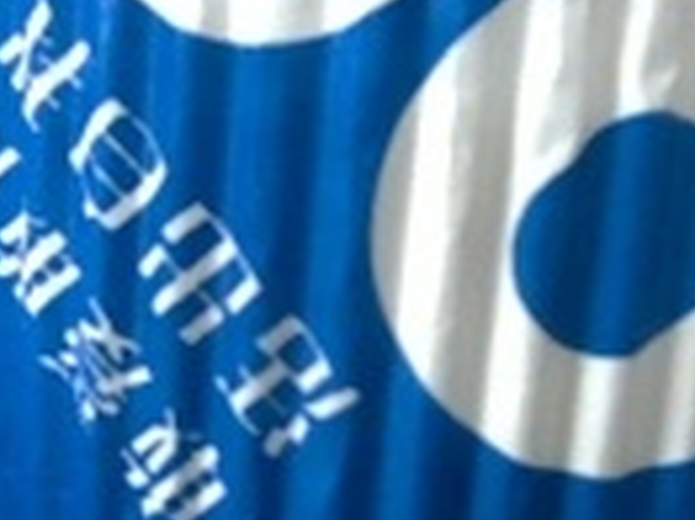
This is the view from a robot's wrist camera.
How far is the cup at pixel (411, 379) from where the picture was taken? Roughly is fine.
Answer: 5 cm.
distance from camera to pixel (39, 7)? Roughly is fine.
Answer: 5 cm.
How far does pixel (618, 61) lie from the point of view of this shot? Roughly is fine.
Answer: 5 cm.
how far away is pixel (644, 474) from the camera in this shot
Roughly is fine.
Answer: 5 cm.
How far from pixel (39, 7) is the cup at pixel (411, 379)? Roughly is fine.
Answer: 2 cm.
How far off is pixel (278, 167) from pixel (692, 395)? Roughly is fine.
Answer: 2 cm.
